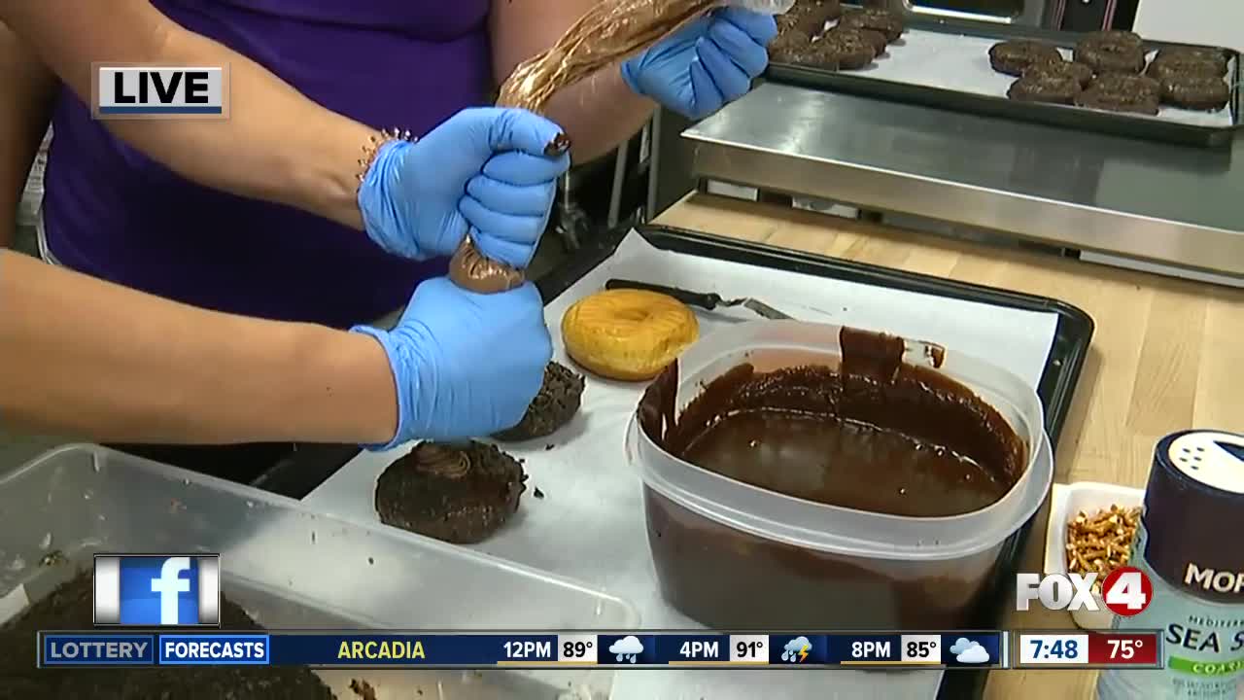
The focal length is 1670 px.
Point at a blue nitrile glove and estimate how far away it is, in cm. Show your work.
Location: (466, 187)
Edges: (363, 214), (568, 159)
Apparent size = √((568 − 363)² + (214 − 159)²) = 212 px
Real size ≈ 12.1 cm
Depth = focal length × real size / apparent size = 1670 × 12.1 / 212 = 95.3 cm
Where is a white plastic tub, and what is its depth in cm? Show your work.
Location: (825, 539)
Edges: (645, 501), (1022, 523)
Apparent size = √((1022 − 645)² + (523 − 501)²) = 378 px
Real size ≈ 20.9 cm
Depth = focal length × real size / apparent size = 1670 × 20.9 / 378 = 92.3 cm
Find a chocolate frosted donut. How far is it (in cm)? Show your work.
Location: (451, 491)
Edges: (376, 496), (525, 486)
Apparent size = √((525 − 376)² + (496 − 486)²) = 149 px
Real size ≈ 9.2 cm
Depth = focal length × real size / apparent size = 1670 × 9.2 / 149 = 103.1 cm
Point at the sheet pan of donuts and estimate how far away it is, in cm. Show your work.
Location: (596, 400)
Edges: (310, 506), (1044, 313)
Apparent size = √((1044 − 310)² + (506 − 313)²) = 759 px
Real size ≈ 50.9 cm
Depth = focal length × real size / apparent size = 1670 × 50.9 / 759 = 112.0 cm
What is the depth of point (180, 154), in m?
1.062
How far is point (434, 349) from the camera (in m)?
0.928
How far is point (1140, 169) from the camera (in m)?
1.494
